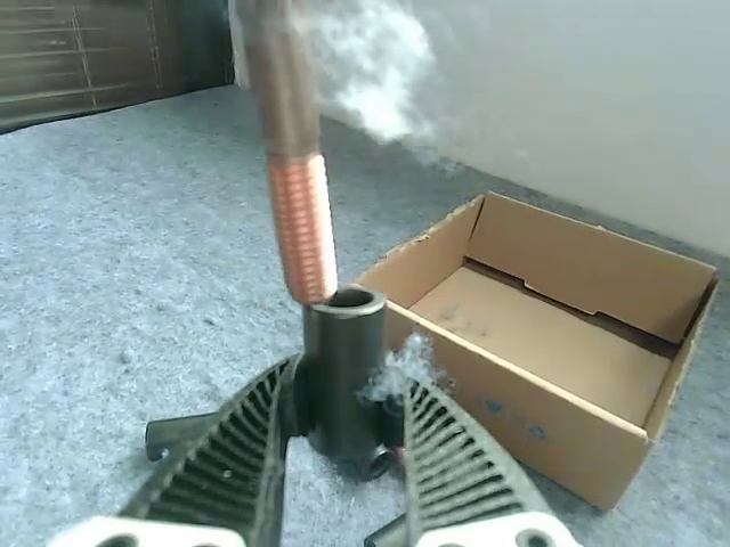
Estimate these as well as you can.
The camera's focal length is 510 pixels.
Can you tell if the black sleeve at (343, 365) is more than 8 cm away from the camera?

Yes.

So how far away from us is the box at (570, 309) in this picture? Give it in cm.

Close to 33.9 cm.

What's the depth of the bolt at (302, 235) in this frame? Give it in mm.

About 91 mm.

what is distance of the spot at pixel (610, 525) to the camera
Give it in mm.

That's 222 mm.

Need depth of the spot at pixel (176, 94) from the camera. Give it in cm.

It's about 69.3 cm away.

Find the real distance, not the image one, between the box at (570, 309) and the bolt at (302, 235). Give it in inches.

Around 11.3 in.

